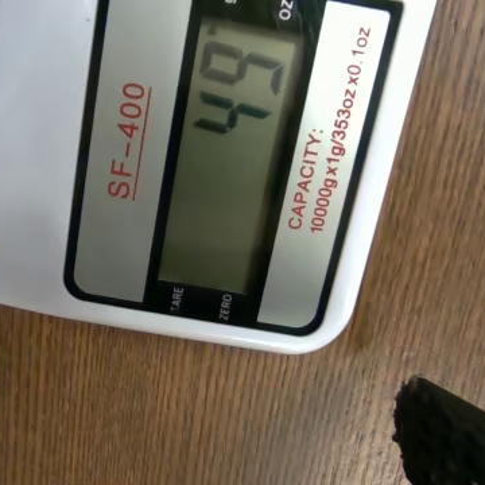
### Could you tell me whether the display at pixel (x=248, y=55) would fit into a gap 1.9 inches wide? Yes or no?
Yes.

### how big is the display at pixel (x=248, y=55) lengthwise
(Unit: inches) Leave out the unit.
2.0

